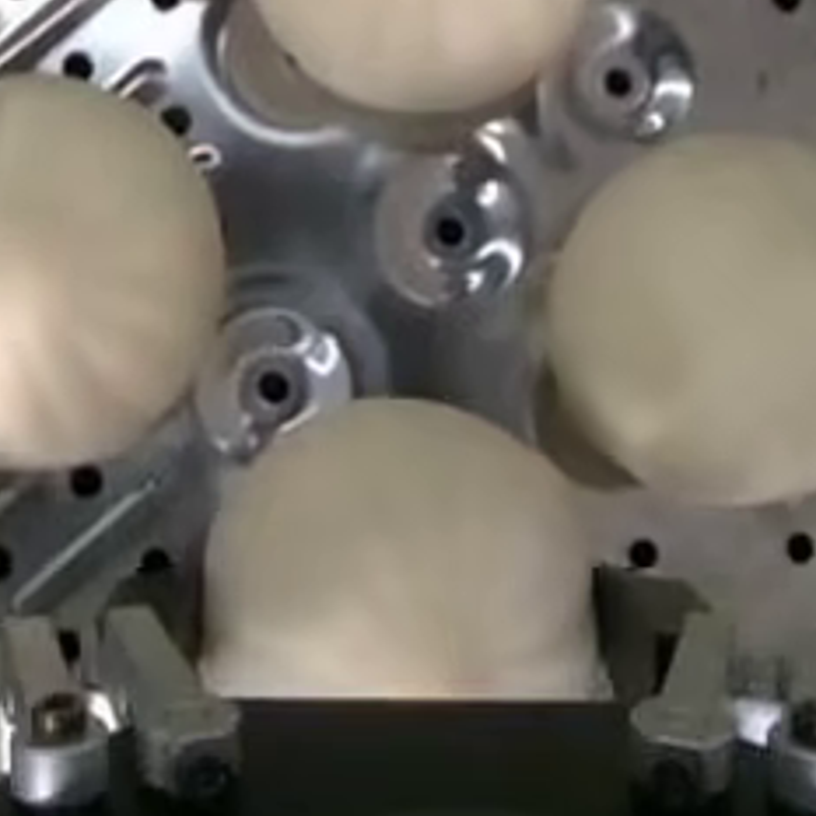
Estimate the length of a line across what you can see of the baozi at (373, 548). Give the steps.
Actual span ≈ 7.6 cm
Edge pixels: (208, 548), (590, 548)
Span in the image = 590 - 208 = 382 px
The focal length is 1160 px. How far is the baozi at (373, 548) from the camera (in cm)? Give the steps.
Distance = focal length * actual span / span in the image = 1160 * 7.6 / 382 = 23.1 cm
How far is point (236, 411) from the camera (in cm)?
24.8
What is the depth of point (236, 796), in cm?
14.6
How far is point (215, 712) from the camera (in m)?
0.151
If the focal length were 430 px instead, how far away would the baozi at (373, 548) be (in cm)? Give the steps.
Distance = focal length * actual span / span in the image = 430 * 7.6 / 382 = 8.6 cm
